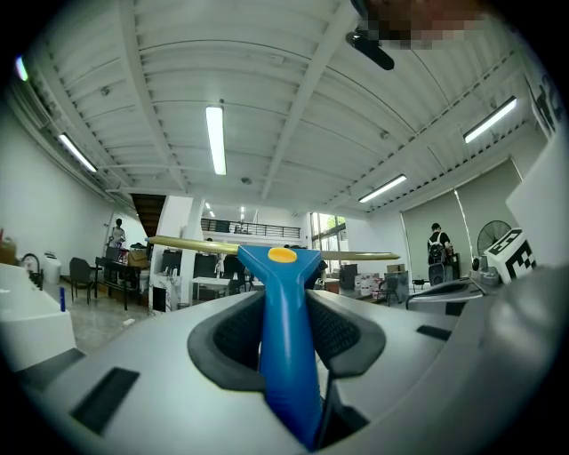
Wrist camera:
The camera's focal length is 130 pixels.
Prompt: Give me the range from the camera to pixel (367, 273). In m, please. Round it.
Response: About 4.55 meters

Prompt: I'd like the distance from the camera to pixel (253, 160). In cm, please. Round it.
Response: About 236 centimeters

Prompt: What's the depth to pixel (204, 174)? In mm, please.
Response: About 2684 millimeters

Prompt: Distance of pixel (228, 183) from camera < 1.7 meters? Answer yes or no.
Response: No

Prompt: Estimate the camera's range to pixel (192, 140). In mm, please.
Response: About 1786 millimeters

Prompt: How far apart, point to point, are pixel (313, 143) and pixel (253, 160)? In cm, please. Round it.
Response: About 112 centimeters

